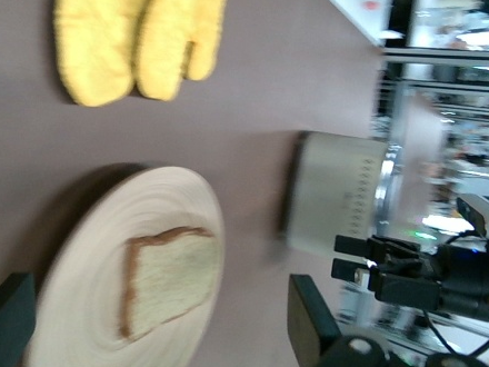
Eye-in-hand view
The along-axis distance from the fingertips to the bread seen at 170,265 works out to 14 inches.
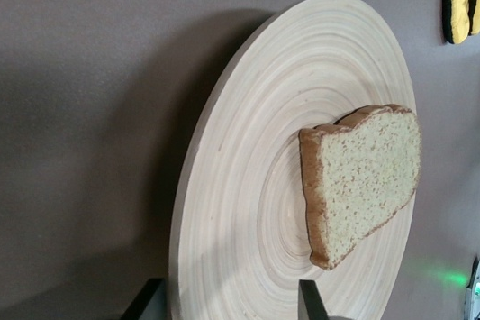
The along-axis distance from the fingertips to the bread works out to 5 inches.
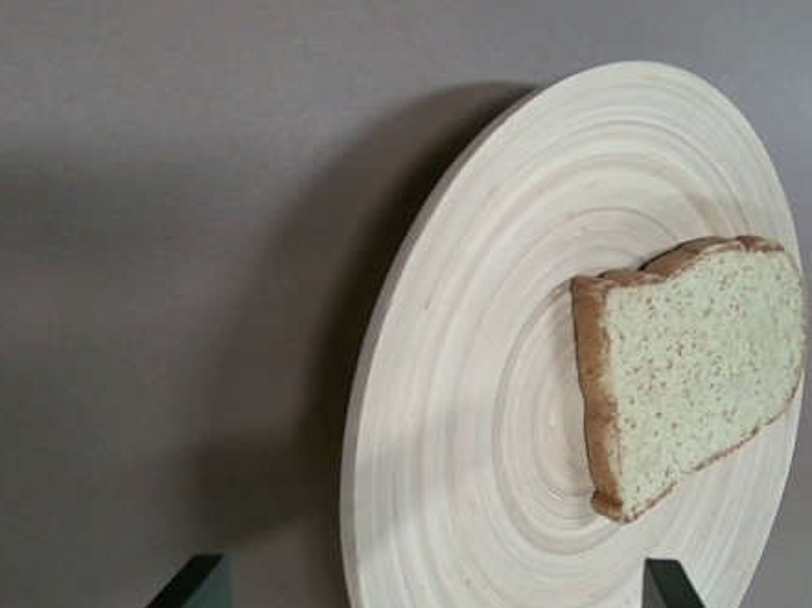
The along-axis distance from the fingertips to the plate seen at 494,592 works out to 5 inches.
